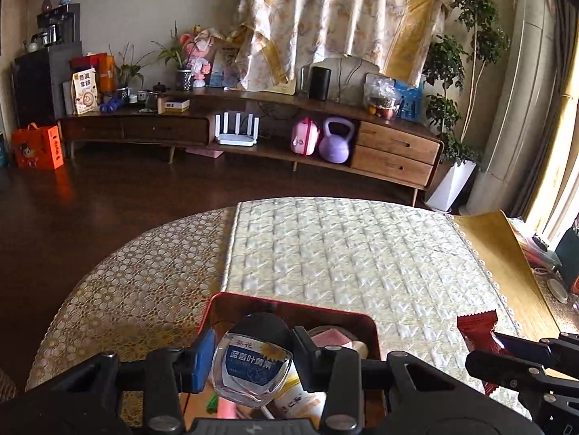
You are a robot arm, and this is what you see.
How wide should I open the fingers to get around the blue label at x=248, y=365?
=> 1.4 cm
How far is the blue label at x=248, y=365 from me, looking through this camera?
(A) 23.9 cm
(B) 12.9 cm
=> (B) 12.9 cm
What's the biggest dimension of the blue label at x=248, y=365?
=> 2.4 cm
